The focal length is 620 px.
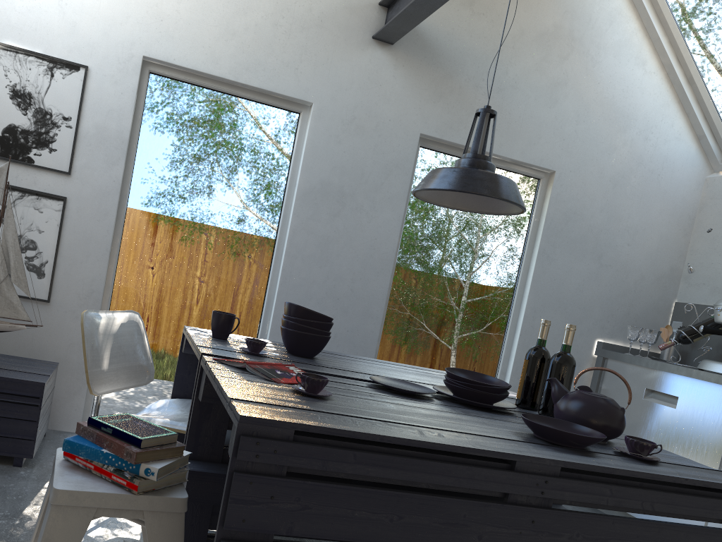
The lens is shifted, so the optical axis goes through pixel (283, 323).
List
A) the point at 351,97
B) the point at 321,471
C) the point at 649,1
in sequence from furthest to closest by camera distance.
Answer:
the point at 649,1, the point at 351,97, the point at 321,471

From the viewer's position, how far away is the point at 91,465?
1610 mm

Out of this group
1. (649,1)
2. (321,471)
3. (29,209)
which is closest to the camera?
(321,471)

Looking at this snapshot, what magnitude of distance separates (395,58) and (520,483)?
9.68ft

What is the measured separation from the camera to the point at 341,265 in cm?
375

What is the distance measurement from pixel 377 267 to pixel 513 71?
1.51 m

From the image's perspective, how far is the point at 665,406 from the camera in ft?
12.0

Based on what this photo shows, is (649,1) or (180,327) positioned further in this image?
(649,1)

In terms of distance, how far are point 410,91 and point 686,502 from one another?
283cm

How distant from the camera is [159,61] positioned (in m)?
3.38

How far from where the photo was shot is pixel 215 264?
3.67m

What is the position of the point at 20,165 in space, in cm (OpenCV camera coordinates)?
(-140, -84, 327)

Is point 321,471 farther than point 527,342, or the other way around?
point 527,342

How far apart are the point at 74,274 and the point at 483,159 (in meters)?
2.23

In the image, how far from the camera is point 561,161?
402 cm

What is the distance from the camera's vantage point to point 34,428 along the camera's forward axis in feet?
9.31

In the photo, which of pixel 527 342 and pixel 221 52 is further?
pixel 527 342

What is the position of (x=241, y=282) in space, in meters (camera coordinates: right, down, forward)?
(-0.26, -0.25, 3.71)

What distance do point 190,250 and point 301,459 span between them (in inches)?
96.8

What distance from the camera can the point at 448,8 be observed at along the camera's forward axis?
3719 mm

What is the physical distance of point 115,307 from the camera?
11.7ft

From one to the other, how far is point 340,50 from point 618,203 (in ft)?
7.02

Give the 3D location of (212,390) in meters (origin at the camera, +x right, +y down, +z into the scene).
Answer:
(-0.23, 0.21, 1.97)
